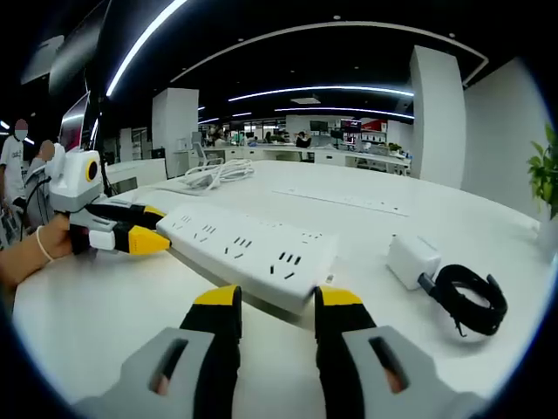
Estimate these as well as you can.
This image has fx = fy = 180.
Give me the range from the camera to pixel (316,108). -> Approx. 481.8 cm.
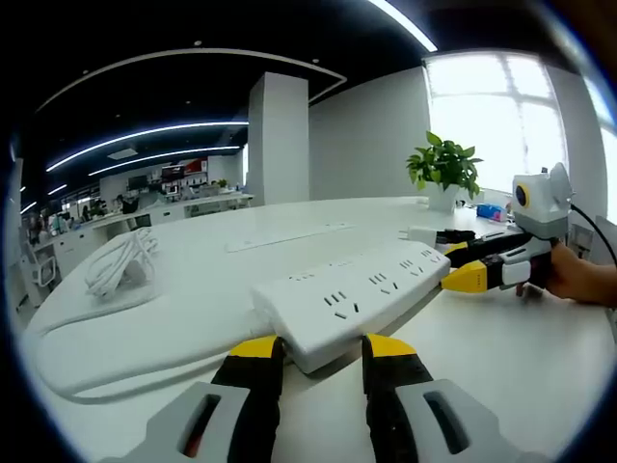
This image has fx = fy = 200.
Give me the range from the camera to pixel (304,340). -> Approx. 9.4 cm.
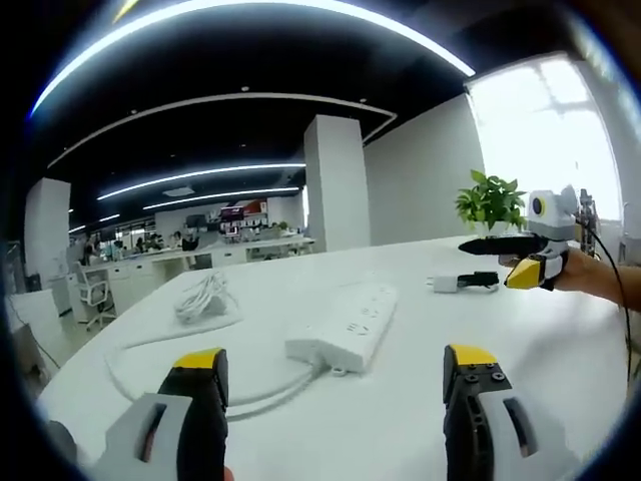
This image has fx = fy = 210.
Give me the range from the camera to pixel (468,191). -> Approx. 82.7 cm.
